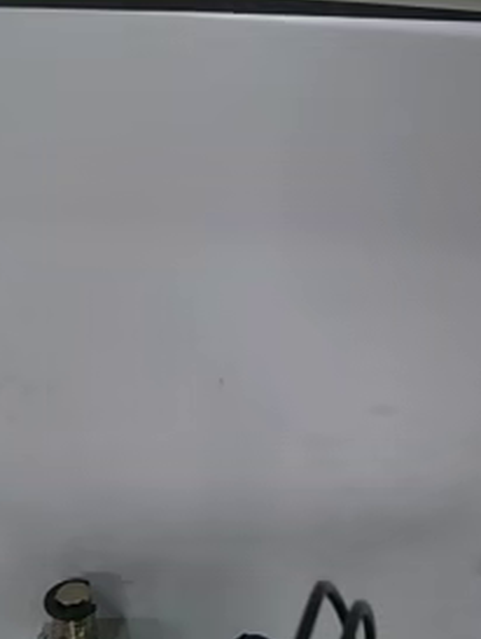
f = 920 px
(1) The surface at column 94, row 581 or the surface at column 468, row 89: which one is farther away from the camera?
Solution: surface at column 94, row 581
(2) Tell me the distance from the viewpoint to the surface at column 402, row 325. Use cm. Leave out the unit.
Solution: 10.2
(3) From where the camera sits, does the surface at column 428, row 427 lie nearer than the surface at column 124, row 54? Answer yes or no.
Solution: no
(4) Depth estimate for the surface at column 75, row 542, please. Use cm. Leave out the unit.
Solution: 11.5
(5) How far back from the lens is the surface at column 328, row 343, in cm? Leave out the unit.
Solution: 10.3
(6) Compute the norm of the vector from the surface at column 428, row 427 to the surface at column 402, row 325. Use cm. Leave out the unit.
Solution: 1.4
